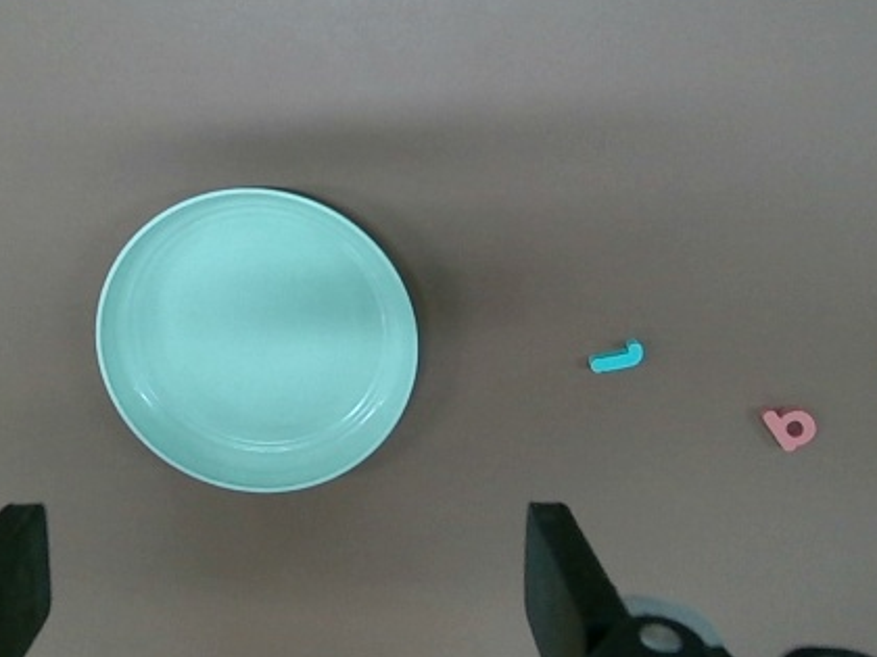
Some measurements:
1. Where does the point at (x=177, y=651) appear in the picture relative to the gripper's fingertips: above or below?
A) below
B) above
A
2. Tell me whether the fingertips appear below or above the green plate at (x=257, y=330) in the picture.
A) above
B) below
B
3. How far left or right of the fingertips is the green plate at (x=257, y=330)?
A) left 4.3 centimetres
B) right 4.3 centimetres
A
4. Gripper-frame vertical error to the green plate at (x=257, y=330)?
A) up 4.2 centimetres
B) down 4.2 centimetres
B
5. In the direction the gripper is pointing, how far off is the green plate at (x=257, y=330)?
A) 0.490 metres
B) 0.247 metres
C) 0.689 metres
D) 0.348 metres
D
